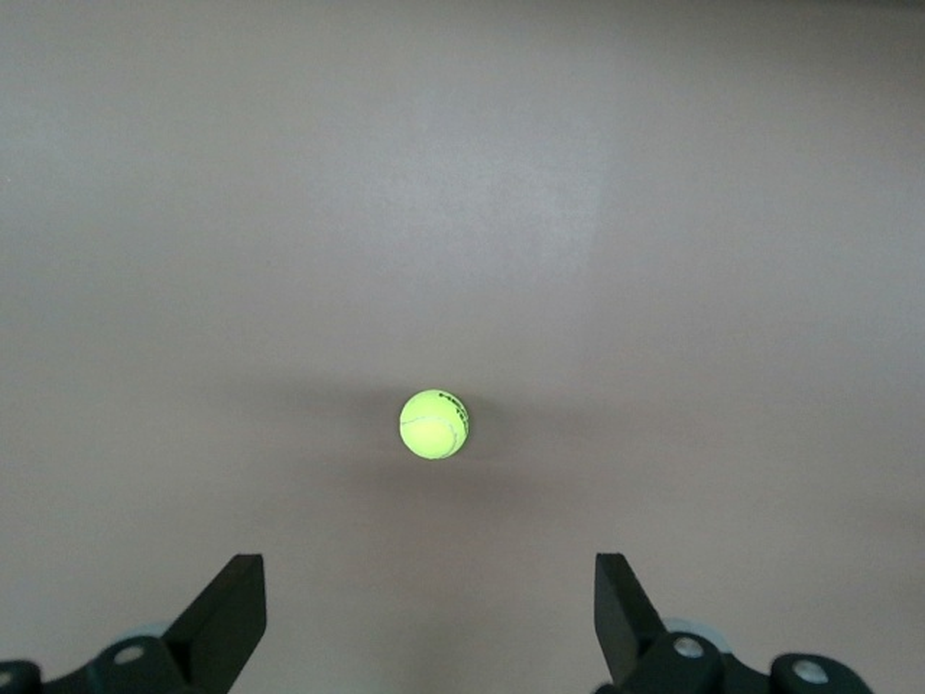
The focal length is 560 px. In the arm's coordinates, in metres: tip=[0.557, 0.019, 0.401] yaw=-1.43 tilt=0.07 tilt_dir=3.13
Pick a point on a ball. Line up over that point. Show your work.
Ball: pixel (435, 418)
Going straight down, the gripper lands at: (461, 352)
Offset right in the picture ~ -0.022 m
Offset up in the picture ~ -0.047 m
Picture right, in the arm's axes = (cos(yaw), sin(yaw)) = (cos(-1.43), sin(-1.43)) = (0.140, -0.990)
Picture up, in the arm's axes = (-sin(yaw), cos(yaw)) = (0.990, 0.140)
Move = offset right * picture right + offset up * picture up = -0.022 * (0.140, -0.990) + (-0.047) * (0.990, 0.140) = (-0.050, 0.015) m
Goal = tip + move = (0.557, 0.019) + (-0.050, 0.015) = (0.507, 0.034) m
Length of the move = sqrt((-0.050)**2 + 0.015**2) = 0.052 m
Lined up already (within 0.02 m)? 0.052 >= 0.02, so no
